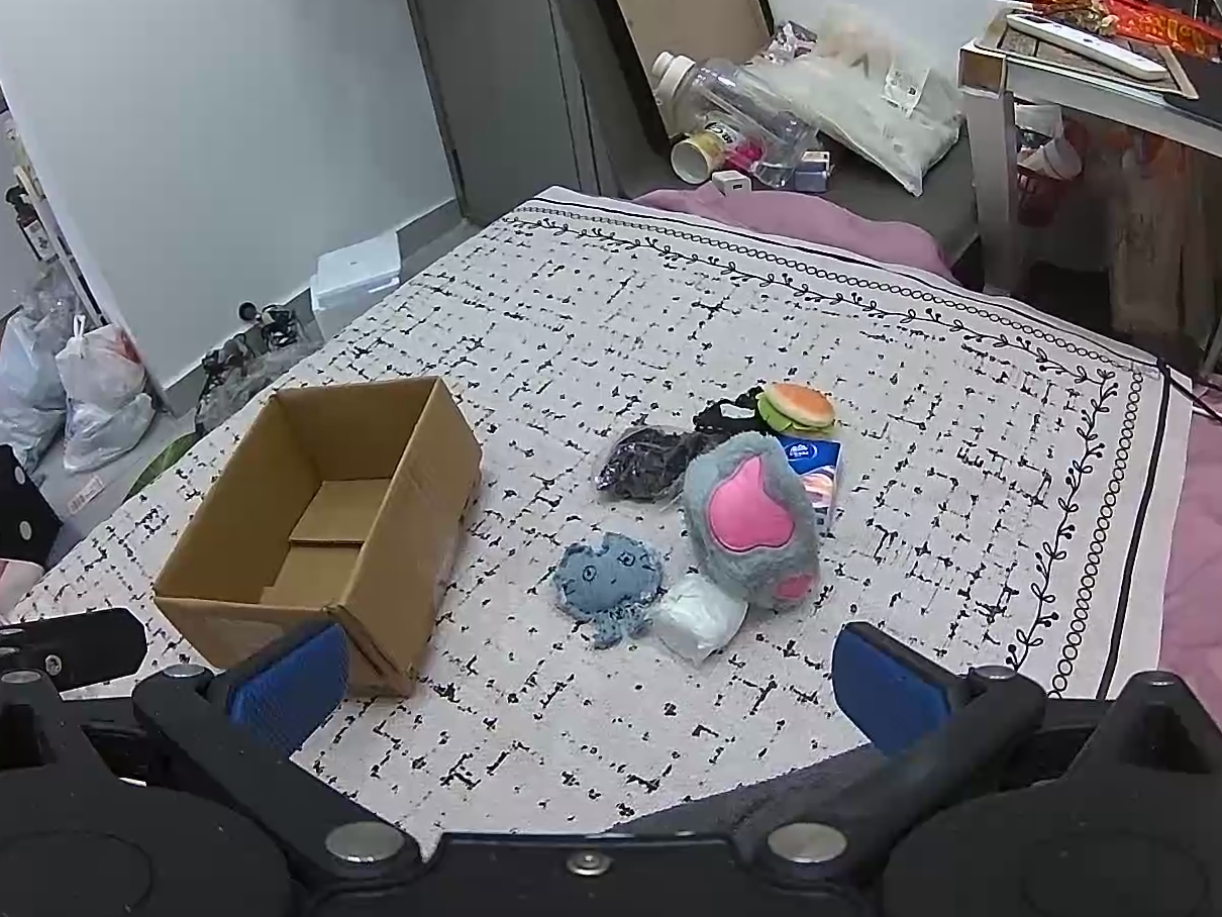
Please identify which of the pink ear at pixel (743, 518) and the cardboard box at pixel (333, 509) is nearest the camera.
The pink ear
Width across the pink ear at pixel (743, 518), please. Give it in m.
Approximately 0.035 m
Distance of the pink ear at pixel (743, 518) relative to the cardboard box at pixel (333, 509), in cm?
Approximately 32.7 cm
